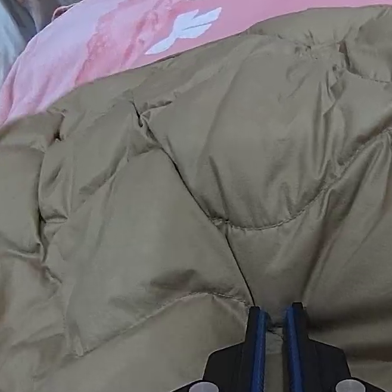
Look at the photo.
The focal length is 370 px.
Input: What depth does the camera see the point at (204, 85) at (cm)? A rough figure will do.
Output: about 17 cm
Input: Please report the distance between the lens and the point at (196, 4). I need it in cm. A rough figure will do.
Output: about 54 cm
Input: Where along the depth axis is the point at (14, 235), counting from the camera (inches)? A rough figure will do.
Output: about 7 in
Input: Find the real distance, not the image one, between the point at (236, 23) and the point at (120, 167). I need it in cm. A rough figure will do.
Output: about 33 cm
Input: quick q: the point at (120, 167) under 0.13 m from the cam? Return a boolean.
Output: false
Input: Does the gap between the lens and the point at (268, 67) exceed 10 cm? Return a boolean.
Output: true
